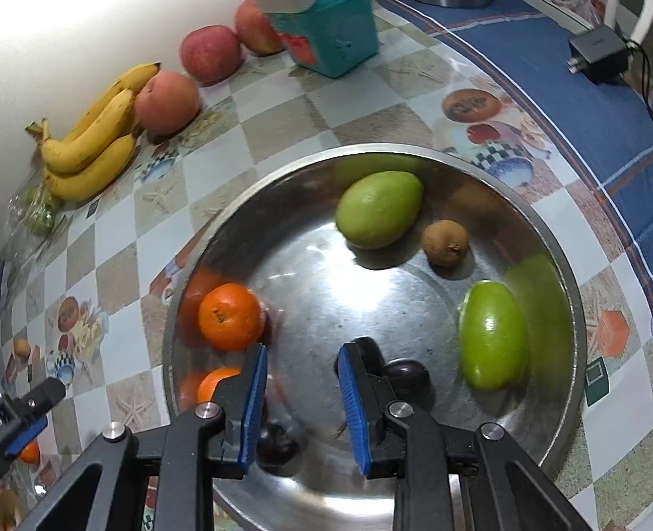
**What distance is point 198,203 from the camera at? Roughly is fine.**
around 24 cm

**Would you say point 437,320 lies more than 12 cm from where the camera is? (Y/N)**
Y

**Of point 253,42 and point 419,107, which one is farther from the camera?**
point 253,42

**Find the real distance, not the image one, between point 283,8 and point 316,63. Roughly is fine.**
around 7 cm

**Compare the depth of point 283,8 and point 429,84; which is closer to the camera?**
point 283,8

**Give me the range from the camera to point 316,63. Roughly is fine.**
around 24 cm

